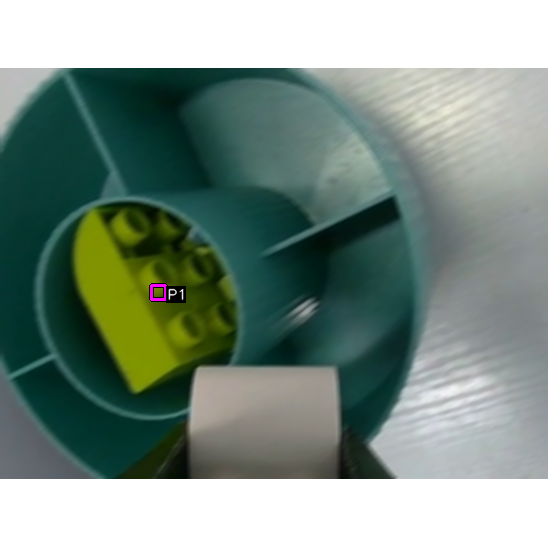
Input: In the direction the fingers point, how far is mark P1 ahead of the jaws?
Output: about 39 mm
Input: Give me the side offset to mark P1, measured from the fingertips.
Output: left by 30 mm
